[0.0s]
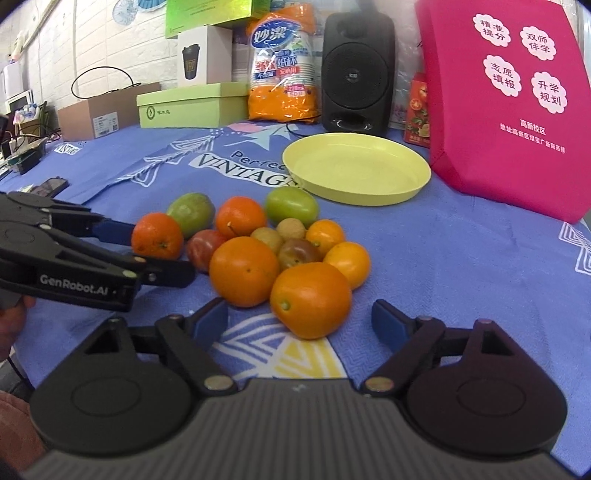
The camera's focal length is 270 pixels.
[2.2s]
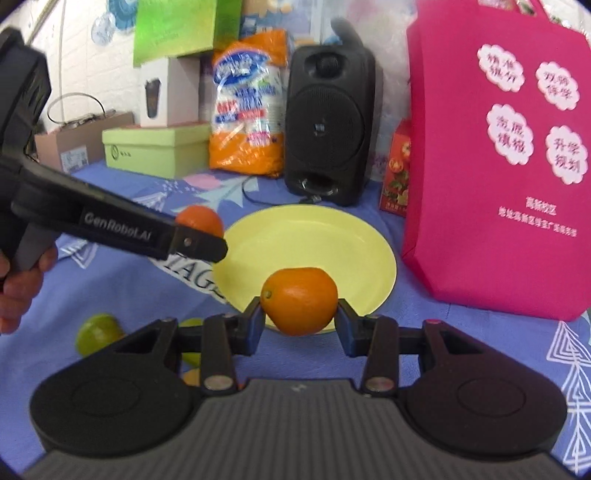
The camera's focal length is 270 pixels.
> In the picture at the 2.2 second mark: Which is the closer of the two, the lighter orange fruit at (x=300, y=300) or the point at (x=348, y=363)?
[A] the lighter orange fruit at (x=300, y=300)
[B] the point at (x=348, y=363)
A
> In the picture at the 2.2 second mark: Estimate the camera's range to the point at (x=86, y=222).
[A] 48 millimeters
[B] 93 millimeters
B
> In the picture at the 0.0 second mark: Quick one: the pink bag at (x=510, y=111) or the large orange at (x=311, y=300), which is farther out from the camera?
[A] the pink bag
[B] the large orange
A
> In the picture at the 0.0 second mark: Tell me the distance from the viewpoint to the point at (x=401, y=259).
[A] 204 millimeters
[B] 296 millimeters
A
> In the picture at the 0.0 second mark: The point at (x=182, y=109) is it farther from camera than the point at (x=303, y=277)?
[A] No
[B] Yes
B
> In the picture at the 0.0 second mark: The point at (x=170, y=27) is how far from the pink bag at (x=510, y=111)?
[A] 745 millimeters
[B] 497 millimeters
A
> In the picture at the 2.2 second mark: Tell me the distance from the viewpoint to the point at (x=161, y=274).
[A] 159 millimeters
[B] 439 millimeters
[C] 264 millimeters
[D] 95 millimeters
C
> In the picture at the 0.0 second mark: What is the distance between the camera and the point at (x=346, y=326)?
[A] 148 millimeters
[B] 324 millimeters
A
